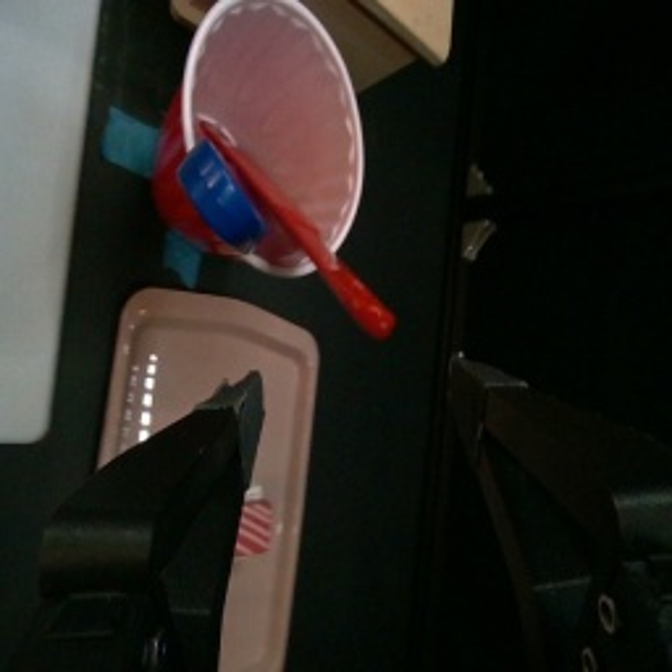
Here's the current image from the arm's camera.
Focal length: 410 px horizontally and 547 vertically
I want to know how far the cup at <263, 145> is from the camera. [meters]
0.262 metres.
For this image, is the camera closer to point <164, 74> or not, when compared with point <479, 434>?
no
Is point <103, 297> more remote from the camera than point <353, 599>?
no
Which one's nearer, point <570, 342> or point <206, 187>?
Point <206, 187>, it seems.
What's the z-distance of point <620, 358> from the camera, in meters?
It's roughly 0.330 metres from the lens.
Let me check the distance from point <164, 74> to the cup at <263, 145>. [meters]
Just about 0.067 metres.
how far between point <353, 599> and point <479, 434>
[meters]
It comes to 0.276 metres.
